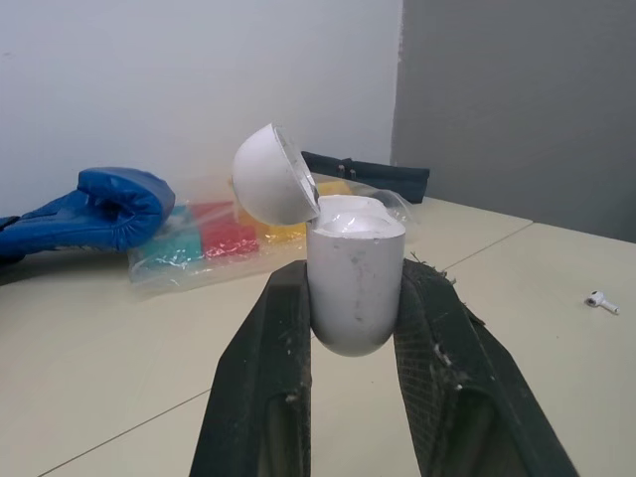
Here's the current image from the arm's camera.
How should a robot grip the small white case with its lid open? Hold it gently by the sides of its lower half, without pressing on the open lid or its hinge.
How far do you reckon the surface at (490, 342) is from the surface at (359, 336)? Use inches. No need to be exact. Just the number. 1
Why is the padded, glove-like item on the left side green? It isn't green; the padded item on the left is blue.
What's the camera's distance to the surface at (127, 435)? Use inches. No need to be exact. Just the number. 9
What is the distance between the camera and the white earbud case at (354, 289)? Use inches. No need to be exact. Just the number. 3
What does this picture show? A dark two-fingered gripper is at an open white earbud case above a pale surface, with a blue padded item, a clear plastic bag of colourful items, a dark rolled item and a loose white earbud around it.
